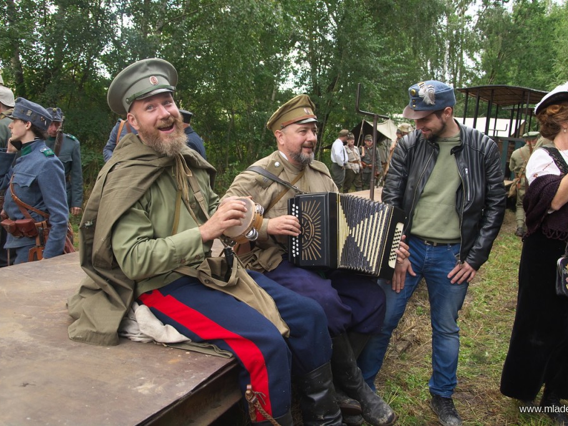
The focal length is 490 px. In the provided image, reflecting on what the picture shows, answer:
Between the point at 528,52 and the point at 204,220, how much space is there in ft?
109

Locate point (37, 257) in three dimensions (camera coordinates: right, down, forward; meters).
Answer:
(-1.96, 0.36, 3.95)

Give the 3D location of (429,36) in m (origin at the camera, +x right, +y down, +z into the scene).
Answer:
(7.12, -8.65, 24.17)

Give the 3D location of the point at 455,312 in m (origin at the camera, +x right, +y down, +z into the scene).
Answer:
(1.11, 0.64, 3.17)

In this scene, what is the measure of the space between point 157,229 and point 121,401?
838mm

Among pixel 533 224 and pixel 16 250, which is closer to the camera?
pixel 533 224

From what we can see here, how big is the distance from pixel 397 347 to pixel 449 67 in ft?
106

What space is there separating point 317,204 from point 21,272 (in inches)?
87.5

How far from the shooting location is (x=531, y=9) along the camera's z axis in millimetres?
29648

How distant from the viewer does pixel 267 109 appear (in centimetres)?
1676

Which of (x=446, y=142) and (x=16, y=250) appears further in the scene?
(x=16, y=250)

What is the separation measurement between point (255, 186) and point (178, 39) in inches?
373

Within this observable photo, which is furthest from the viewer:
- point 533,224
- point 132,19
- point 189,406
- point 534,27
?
point 534,27

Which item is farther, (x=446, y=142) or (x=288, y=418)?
(x=446, y=142)

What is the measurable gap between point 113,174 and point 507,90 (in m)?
11.6

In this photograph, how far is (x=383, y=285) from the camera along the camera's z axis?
327 cm

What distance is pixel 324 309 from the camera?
284 cm

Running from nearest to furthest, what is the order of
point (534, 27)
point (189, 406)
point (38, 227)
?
point (189, 406), point (38, 227), point (534, 27)

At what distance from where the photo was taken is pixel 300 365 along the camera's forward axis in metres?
2.58

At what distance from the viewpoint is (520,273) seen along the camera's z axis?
10.3 feet

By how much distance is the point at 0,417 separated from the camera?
1788mm

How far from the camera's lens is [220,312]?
93.2 inches

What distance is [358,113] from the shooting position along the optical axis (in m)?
4.52
